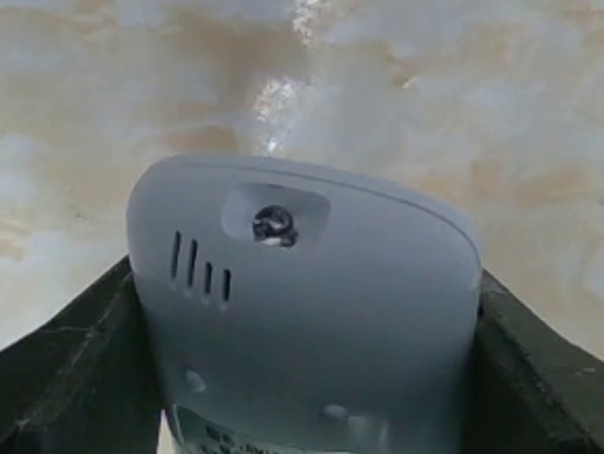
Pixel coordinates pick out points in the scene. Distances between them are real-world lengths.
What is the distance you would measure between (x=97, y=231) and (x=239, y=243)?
0.278ft

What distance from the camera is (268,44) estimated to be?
0.569ft

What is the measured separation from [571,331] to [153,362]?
5.81 inches

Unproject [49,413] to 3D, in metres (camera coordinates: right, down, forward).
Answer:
(-0.023, 0.017, 0.085)

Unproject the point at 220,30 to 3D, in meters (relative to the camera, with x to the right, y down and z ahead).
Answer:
(-0.016, -0.037, 0.169)

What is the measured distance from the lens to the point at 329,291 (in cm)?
10.8

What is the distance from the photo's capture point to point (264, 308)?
110 millimetres

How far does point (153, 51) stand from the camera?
0.168m

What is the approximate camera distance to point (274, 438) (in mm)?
123

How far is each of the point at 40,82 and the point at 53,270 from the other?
4.2 cm

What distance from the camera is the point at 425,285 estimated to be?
0.110m

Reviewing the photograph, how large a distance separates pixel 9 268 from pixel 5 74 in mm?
42

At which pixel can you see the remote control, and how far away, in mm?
[304,356], 113 mm

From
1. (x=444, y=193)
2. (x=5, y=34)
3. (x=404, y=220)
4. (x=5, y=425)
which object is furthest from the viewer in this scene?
(x=444, y=193)

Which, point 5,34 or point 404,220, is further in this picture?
point 5,34

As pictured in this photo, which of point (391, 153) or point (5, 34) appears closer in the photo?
point (5, 34)

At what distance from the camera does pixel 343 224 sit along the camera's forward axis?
10.7 centimetres

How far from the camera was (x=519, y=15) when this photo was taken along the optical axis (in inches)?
7.27
